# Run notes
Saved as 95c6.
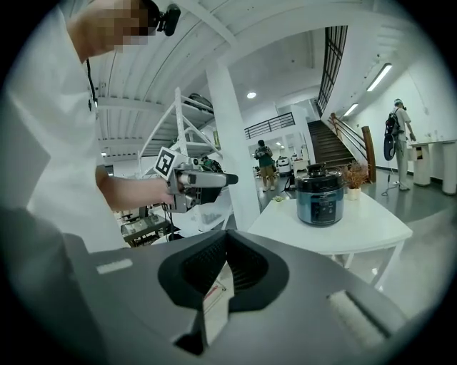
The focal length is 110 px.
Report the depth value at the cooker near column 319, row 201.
37.2 centimeters
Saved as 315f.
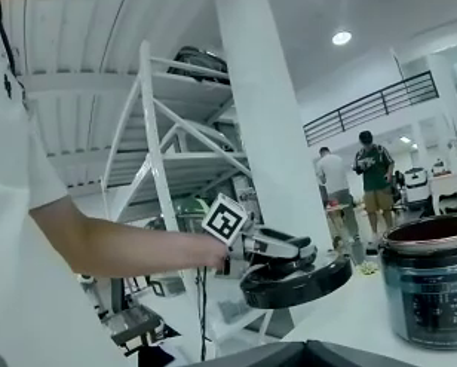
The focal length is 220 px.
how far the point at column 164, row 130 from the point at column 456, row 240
173.5 centimeters
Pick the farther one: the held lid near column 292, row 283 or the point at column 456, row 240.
The held lid near column 292, row 283
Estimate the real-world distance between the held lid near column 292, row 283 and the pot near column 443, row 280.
23.7 centimeters
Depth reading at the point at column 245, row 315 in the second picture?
103.3 centimeters
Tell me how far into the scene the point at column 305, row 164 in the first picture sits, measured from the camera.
241.5 centimeters
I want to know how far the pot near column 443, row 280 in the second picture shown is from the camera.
19.1 centimeters
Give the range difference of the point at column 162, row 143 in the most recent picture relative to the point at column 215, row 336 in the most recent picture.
53.0 centimeters
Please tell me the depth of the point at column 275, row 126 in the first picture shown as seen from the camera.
599.2 centimeters
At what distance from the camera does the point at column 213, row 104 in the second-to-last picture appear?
112.7 centimeters
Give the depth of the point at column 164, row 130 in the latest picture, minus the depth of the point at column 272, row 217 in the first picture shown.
104.9 centimeters
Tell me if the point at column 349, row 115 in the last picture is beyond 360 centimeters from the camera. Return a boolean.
True
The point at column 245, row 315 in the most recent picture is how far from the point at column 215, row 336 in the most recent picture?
24.4 centimeters
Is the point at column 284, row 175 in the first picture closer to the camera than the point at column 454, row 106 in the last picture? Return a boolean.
False
